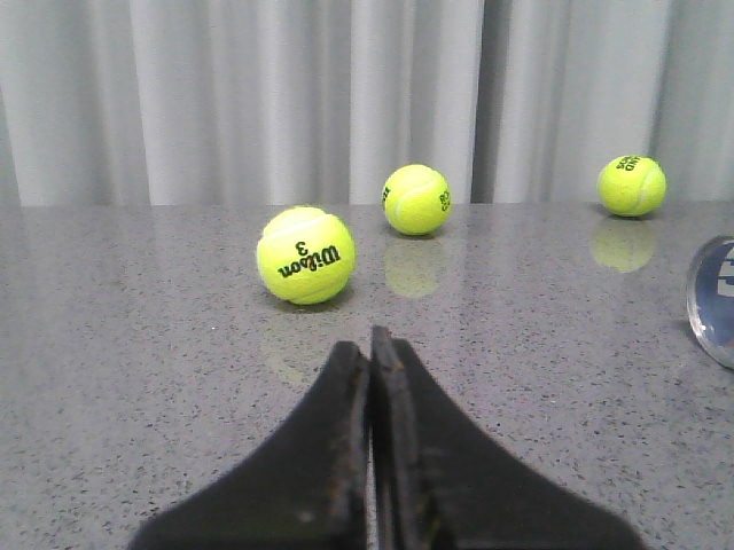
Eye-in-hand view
Q: Could you tell me how far apart the spot at (64, 134) and the spot at (109, 353) really are?
a: 120.5 centimeters
b: 83.6 centimeters
c: 57.9 centimeters
d: 40.2 centimeters
A: d
Q: Along the viewing direction, how far away is the spot at (109, 353)?
a: 33.2 centimeters
b: 15.3 centimeters
A: a
Q: Let me know the depth of the spot at (294, 133).
a: 30.7 centimeters
b: 93.4 centimeters
c: 44.4 centimeters
d: 64.4 centimeters
A: d
Q: Please tell me the depth of the spot at (114, 395) as seen from the camera.
a: 15.3 centimeters
b: 8.1 centimeters
c: 29.2 centimeters
A: c
Q: Tell me the distance from the viewpoint to the spot at (396, 385).
a: 5.7 centimeters
b: 9.8 centimeters
A: b
Q: Range to the spot at (567, 57)?
a: 121.6 centimeters
b: 35.9 centimeters
c: 19.5 centimeters
d: 66.1 centimeters
A: d
Q: Find the distance between the spot at (638, 136) and the camera.
a: 66.2 centimeters
b: 44.4 centimeters
A: a
